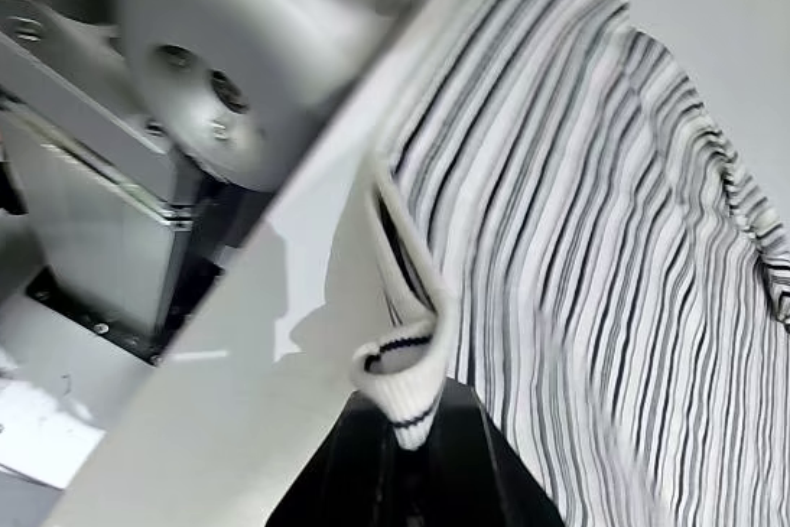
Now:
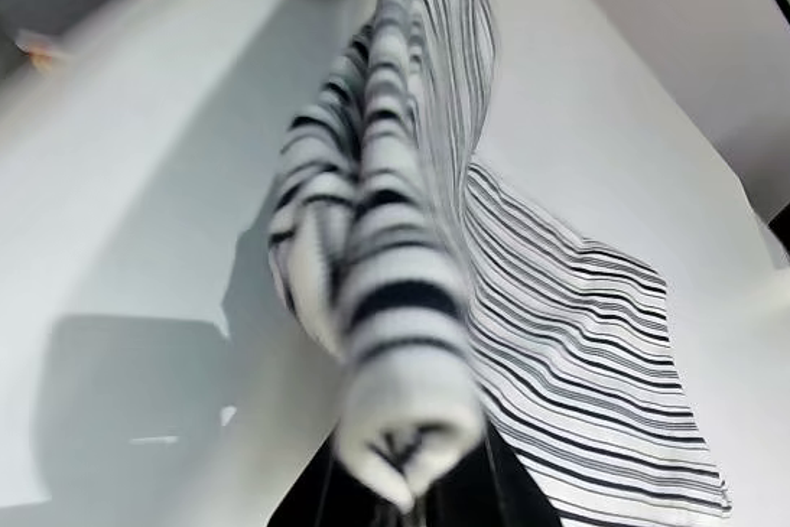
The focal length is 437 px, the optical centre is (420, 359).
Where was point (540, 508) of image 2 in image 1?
on the gripper
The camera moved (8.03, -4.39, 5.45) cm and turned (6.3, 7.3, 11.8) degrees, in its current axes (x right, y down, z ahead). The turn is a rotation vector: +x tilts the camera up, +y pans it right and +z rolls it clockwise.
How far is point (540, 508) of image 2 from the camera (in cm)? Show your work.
In image 1: it moves with the camera, so can't triangulate
Depth by eye ≈ 6.3 cm
